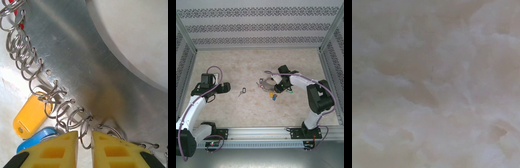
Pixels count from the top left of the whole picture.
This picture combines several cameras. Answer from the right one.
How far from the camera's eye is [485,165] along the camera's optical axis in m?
0.22

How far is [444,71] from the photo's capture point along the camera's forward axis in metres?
0.23

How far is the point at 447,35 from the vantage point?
23.1cm

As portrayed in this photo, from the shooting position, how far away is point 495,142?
8.78 inches

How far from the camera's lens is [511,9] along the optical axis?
24.2 centimetres

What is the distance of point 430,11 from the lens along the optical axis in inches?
9.14

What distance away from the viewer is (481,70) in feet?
0.76

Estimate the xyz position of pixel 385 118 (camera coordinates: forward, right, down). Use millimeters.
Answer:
(215, -34, 24)

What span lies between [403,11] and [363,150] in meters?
0.10

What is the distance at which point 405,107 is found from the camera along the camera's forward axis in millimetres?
218

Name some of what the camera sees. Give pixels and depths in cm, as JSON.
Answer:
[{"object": "worktop", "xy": [420, 45], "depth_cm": 22.7}]

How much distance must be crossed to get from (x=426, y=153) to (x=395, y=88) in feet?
0.17

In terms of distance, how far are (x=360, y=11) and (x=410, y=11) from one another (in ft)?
0.12

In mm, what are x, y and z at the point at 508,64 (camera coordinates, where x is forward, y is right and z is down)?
(234, 58, -15)

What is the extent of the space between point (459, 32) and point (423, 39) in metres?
0.03
